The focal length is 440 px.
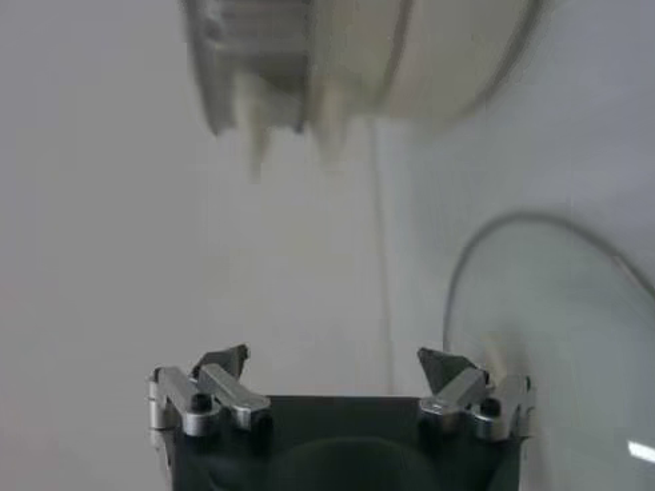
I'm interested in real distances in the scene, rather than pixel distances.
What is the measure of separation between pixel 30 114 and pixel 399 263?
0.579 metres

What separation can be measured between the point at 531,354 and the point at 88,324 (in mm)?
577

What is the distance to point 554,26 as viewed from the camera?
0.277 metres

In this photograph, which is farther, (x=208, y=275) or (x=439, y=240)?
(x=208, y=275)

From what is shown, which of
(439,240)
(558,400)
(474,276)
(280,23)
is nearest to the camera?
(280,23)

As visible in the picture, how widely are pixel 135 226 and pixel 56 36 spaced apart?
308mm

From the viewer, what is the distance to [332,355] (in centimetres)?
65.1

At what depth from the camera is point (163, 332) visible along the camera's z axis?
0.629 metres

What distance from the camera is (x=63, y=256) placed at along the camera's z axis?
623 mm

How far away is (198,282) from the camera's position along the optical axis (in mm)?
639

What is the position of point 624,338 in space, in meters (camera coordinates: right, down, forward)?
(0.167, 0.052, 0.248)

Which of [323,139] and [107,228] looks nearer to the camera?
[323,139]

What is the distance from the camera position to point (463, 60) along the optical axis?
30.4 centimetres

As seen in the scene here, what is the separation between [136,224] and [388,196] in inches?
14.49

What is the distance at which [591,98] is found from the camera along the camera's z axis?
0.255 meters

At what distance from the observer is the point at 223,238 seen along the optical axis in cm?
64.6

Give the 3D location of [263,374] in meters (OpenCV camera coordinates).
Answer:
(-0.094, 0.188, 0.639)

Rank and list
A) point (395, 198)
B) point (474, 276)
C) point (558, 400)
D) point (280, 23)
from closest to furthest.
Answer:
point (280, 23) → point (558, 400) → point (474, 276) → point (395, 198)

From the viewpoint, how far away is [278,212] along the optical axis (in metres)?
0.657

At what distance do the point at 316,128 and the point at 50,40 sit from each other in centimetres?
56.0

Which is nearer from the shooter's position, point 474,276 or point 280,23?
point 280,23

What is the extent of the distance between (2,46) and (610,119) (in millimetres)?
774

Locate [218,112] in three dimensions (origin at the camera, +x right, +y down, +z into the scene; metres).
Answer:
(-0.076, -0.092, 0.303)
